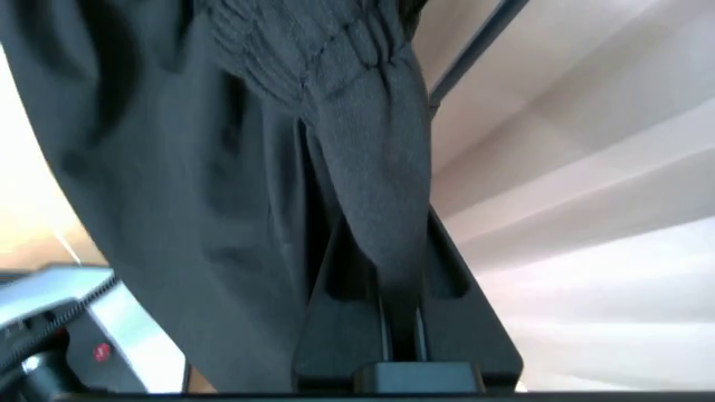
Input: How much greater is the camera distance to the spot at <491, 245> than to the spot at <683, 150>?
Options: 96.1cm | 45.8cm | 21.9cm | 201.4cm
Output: 45.8cm
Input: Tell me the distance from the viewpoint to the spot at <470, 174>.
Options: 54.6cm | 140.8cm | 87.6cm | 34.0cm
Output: 87.6cm
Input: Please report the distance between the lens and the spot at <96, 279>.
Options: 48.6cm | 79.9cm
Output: 79.9cm
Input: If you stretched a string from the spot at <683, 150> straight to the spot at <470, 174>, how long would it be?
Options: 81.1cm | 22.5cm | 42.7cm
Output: 42.7cm
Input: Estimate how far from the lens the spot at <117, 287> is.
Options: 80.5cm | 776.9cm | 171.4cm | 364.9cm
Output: 80.5cm
